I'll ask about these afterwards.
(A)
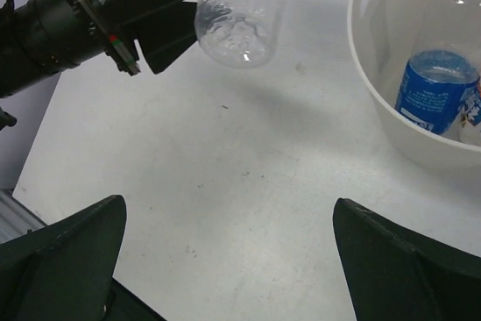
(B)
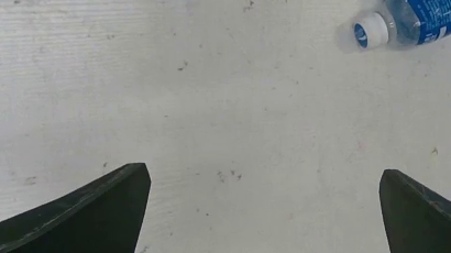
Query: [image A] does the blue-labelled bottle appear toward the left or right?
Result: Right
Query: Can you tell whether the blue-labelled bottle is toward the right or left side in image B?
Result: Right
